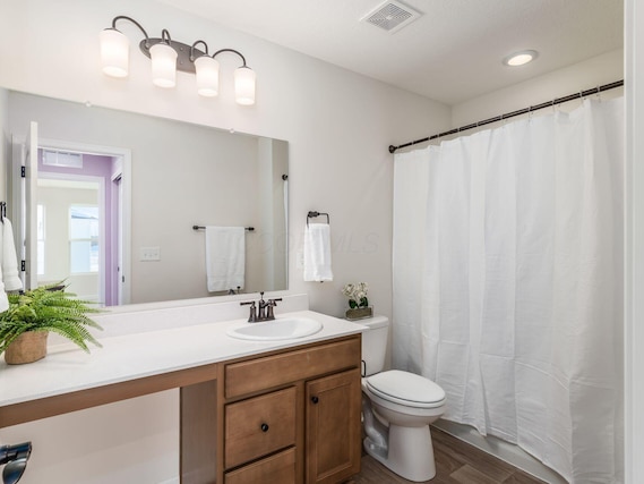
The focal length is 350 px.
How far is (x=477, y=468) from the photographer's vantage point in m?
1.99

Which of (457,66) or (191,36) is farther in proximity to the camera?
(457,66)

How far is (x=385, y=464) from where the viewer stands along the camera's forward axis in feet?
6.57

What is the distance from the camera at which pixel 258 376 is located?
1.43 metres

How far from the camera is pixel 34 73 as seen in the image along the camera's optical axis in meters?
1.41

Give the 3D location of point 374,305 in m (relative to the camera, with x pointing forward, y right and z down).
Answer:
(2.58, 0.38, 0.47)

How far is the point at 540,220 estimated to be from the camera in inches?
75.9

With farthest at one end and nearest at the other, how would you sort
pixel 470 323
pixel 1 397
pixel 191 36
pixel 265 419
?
pixel 470 323 → pixel 191 36 → pixel 265 419 → pixel 1 397

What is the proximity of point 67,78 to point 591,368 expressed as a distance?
275 centimetres

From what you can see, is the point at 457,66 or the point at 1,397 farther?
the point at 457,66

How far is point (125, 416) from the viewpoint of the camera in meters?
1.58

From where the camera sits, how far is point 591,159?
5.64ft

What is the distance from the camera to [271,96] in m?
2.08

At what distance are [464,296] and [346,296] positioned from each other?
0.75 meters

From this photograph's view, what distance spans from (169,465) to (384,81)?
277cm

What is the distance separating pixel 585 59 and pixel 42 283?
10.9ft

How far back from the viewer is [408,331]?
8.43 ft

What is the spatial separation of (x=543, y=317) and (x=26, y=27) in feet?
9.16

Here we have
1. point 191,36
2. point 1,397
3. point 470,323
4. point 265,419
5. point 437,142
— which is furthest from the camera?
point 437,142

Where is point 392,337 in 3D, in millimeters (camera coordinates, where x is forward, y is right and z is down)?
(2665, 529, 724)

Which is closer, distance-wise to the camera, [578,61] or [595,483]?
[595,483]

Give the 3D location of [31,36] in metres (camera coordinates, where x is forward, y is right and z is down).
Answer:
(1.40, -1.22, -0.86)

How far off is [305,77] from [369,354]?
1829 mm
